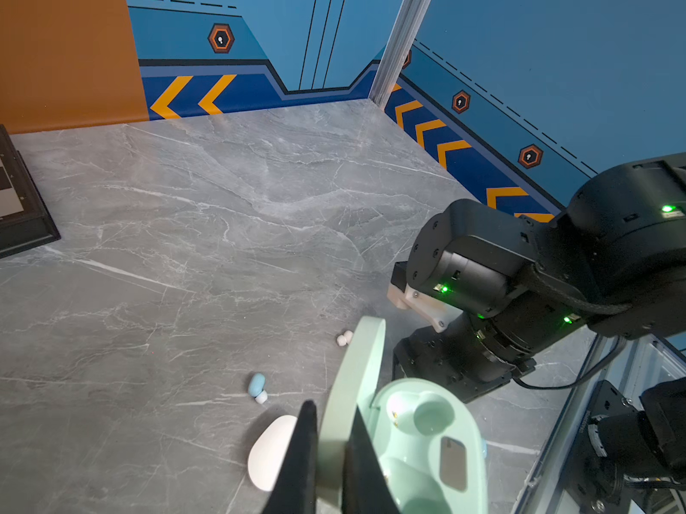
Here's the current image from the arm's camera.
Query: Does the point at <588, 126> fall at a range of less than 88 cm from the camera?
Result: yes
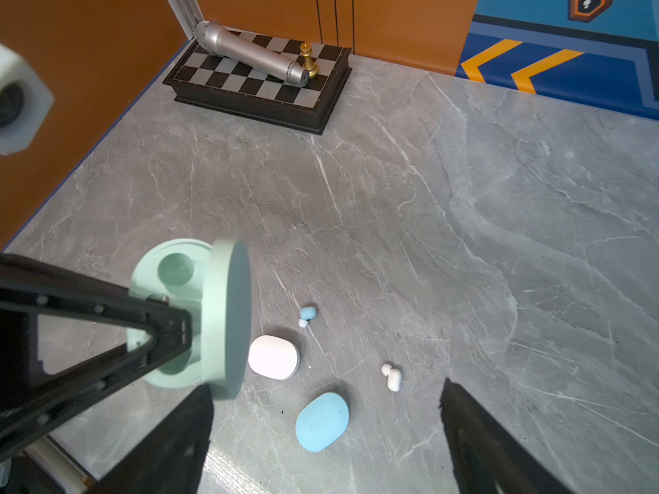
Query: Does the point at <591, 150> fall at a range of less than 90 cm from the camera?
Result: yes
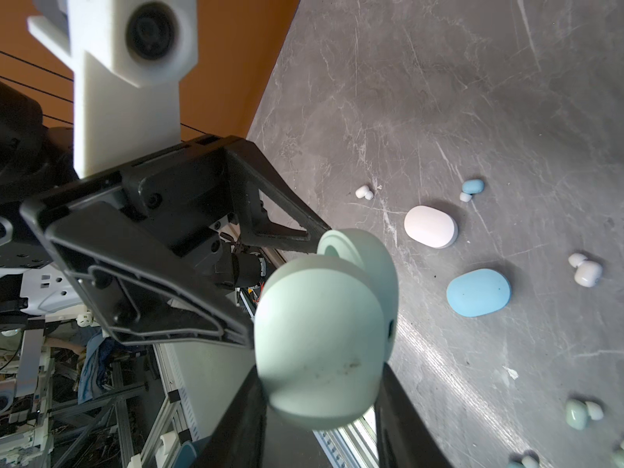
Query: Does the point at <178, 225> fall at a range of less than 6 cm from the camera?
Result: no
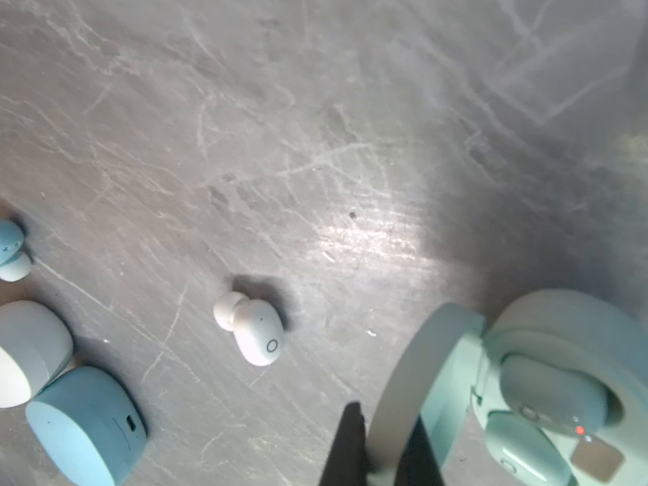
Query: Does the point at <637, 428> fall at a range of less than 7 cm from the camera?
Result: no
